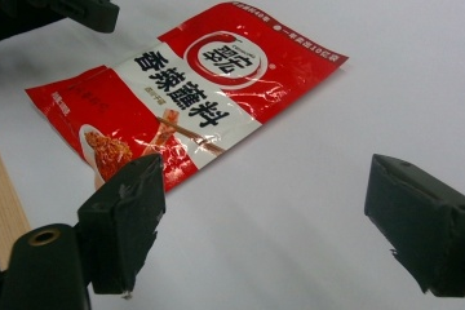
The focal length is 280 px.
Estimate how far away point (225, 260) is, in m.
0.167
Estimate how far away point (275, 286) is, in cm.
15.7
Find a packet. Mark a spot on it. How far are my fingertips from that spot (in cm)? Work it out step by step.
Where the fingertips would meet: at (263, 171), depth ≈ 11.2 cm
Packet: at (176, 103), depth ≈ 22.2 cm
Forward = object depth − fingertip depth = 22.2 − 11.2 = 11.0 cm
Right of the fingertips ≈ -6.0 cm
Down from the fingertips ≈ -4.7 cm
Straight-line distance = √(forward² + right² + down²) = √(11.0² + (-6.0)² + (-4.7)²) = 13.4 cm
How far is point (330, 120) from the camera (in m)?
0.220
